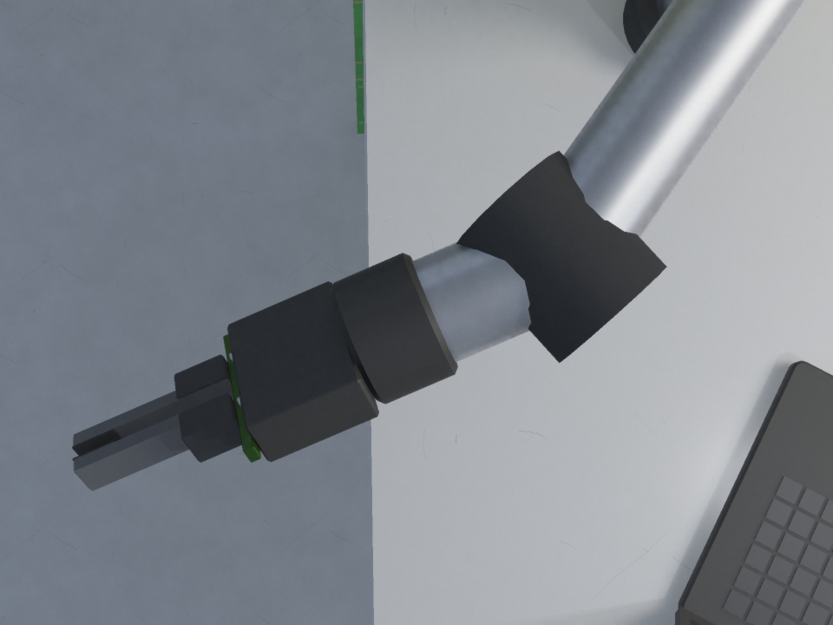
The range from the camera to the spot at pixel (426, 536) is 0.89 m.
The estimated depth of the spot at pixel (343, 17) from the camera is 1.74 m.
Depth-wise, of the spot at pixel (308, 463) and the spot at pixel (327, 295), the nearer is the spot at pixel (327, 295).
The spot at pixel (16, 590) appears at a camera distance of 1.60 m.
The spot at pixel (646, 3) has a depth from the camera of 0.92 m.
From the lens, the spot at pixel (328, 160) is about 1.71 m away.
